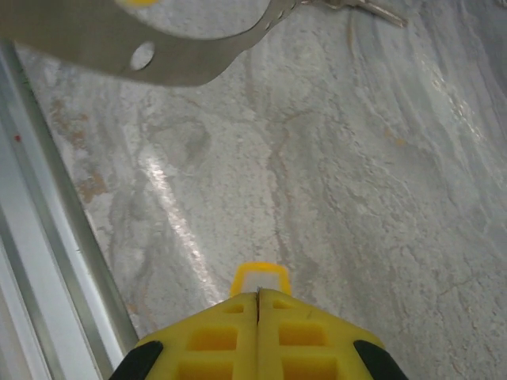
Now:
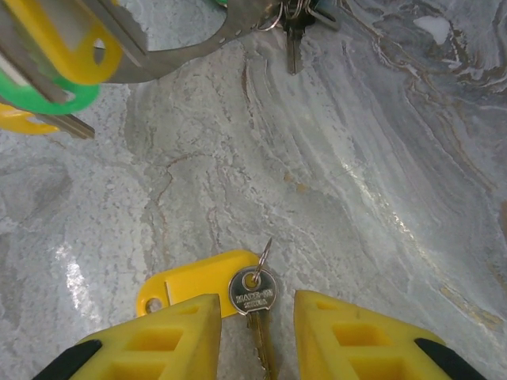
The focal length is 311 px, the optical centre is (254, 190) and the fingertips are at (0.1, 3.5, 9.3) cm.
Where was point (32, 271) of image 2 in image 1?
[194, 203]
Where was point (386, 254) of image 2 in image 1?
[469, 201]
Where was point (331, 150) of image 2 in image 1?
[430, 107]
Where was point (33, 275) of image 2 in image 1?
[195, 206]
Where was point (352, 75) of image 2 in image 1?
[462, 21]
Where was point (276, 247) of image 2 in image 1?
[375, 192]
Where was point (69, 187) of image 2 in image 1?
[208, 140]
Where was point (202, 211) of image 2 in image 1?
[314, 161]
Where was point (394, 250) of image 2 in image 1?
[477, 198]
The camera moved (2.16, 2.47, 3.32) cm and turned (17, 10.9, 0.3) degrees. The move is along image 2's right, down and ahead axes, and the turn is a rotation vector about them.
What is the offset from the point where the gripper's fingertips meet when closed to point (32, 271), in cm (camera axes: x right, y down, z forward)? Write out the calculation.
Same point in image 1: (194, 203)
Lens distortion: small
Without the rotation = (194, 203) rotated by (-17, -10.9, -0.3) degrees = (123, 304)
Parallax in x = 123 - 32 = 91 px
Pixels from centre = 123 - 254 = -131 px
Depth = (focal length · move right - pixels from centre · move ahead) / parallax = (311 · 2.16 - (-131) · 3.32) / 91 = (671.76 - (-434.92)) / 91 = 1106.68 / 91 = 12.2 cm
Right of the camera ≈ -8.9 cm
Down from the camera ≈ 3.2 cm
Offset = (right, down, depth) - fingertips = (-8.9, 3.2, 12.2) - (0.1, 3.5, 9.3) = (-9.0, -0.3, 2.9) cm
Between the fingers? no
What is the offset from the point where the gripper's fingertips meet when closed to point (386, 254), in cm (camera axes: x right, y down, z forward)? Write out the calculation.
Same point in image 1: (469, 201)
Lens distortion: small
Without the rotation = (469, 201) rotated by (-17, -10.9, -0.3) degrees = (399, 290)
Parallax in y = 290 - 254 = 36 px
Pixels from centre = 290 - 190 = 100 px
Depth = (focal length · move down - pixels from centre · move ahead) / parallax = (311 · 2.47 - 100 · 3.32) / 36 = (768.17 - 332) / 36 = 436.17 / 36 = 12.1 cm
Right of the camera = (x - centre x) · depth / focal length = (386 - 254) · 12.1 / 311 = 5.1 cm
Down from the camera = (y - centre y) · depth / focal length = (254 - 190) · 12.1 / 311 = 2.5 cm
Offset = (right, down, depth) - fingertips = (5.1, 2.5, 12.1) - (0.1, 3.5, 9.3) = (5.0, -1.0, 2.8) cm
Between the fingers? no
